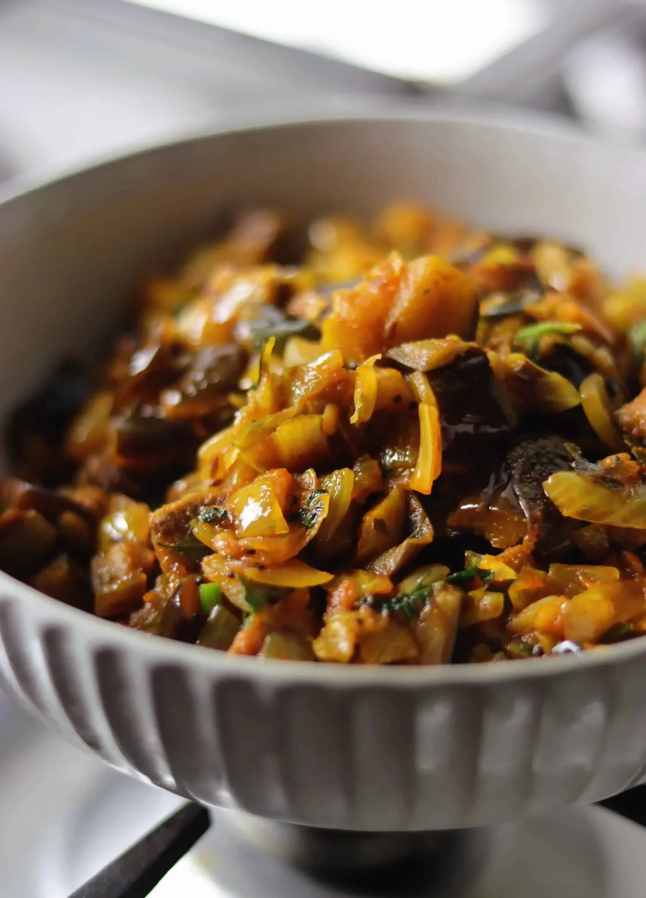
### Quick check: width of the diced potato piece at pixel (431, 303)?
approximately 0.9 inches

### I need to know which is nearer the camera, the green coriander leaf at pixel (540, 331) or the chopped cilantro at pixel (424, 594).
the chopped cilantro

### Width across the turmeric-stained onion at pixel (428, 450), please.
approximately 0.2 inches

